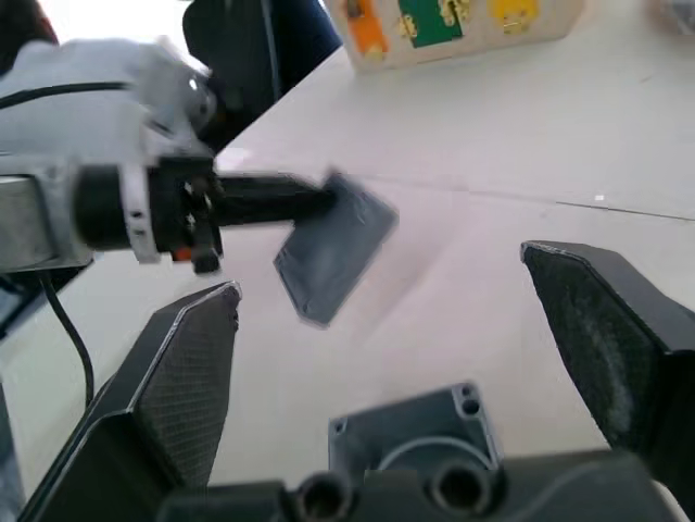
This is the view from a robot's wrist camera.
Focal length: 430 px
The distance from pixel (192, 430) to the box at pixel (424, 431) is 116mm.
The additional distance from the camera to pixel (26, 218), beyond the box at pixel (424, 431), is 27mm.
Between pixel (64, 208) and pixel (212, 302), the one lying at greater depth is pixel (64, 208).
